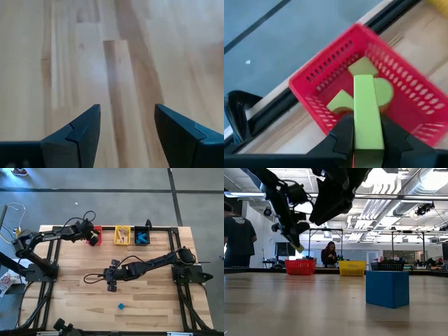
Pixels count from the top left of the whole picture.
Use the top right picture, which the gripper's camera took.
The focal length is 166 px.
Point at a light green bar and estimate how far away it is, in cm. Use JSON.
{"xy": [367, 115], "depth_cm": 9.4}
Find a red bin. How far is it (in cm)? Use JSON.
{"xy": [333, 76], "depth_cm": 23.4}
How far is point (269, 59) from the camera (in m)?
1.245
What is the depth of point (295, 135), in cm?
23.6
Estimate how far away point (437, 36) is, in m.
0.233
